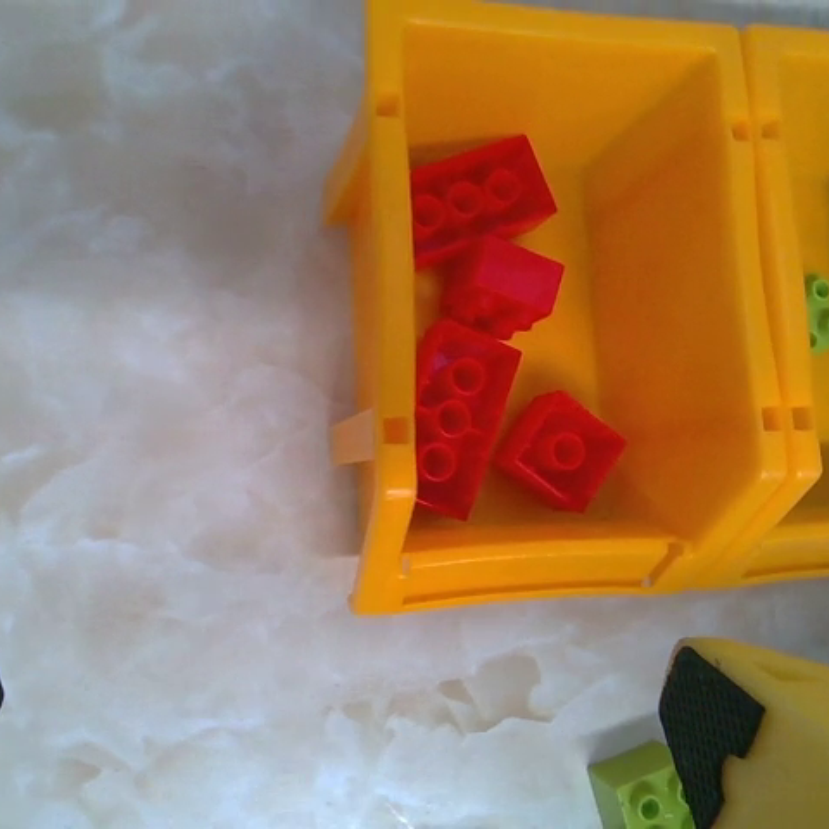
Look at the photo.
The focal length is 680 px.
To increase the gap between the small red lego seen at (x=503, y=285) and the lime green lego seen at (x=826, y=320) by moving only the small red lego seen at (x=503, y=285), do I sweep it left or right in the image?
left
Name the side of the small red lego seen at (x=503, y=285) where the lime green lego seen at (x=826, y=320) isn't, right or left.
left
